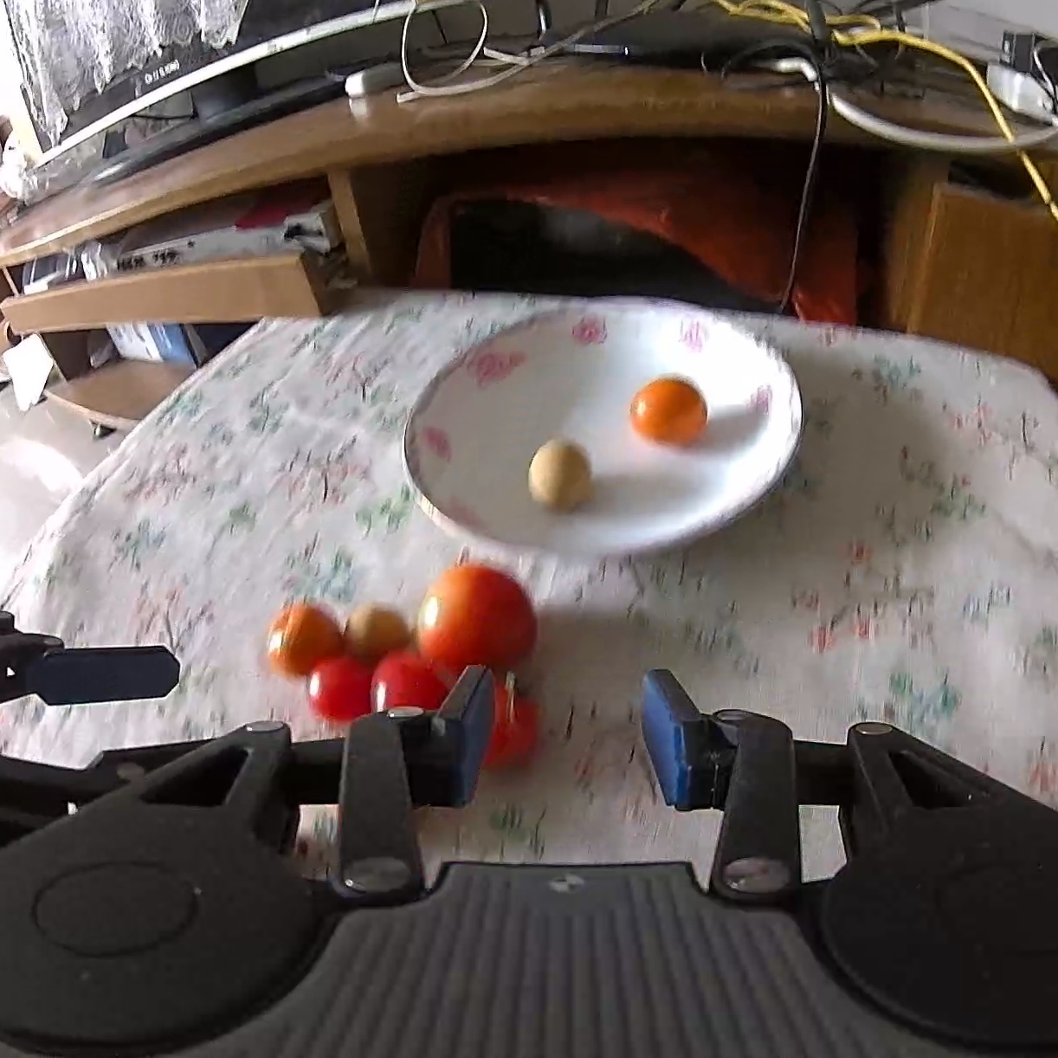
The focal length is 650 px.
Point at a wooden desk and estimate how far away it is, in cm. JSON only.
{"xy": [561, 132], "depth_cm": 33.8}
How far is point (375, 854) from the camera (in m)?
0.059
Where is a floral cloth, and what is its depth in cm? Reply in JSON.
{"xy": [907, 583], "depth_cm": 23.4}
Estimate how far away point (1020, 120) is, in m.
0.308
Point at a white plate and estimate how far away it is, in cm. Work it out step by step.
Position in the image: (474, 418)
Opposite edges: (401, 434), (803, 424)
Apparent size = sqrt((803 - 401)^2 + (434 - 424)^2) = 402 px
True size ≈ 18.0 cm
Distance = focal length * true size / apparent size = 650 * 18.0 / 402 = 29.1 cm
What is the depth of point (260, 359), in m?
0.420
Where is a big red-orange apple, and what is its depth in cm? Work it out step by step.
Position in the image: (476, 619)
Opposite edges: (417, 618), (537, 618)
Apparent size = 537 - 417 = 120 px
True size ≈ 4.4 cm
Distance = focal length * true size / apparent size = 650 * 4.4 / 120 = 23.8 cm
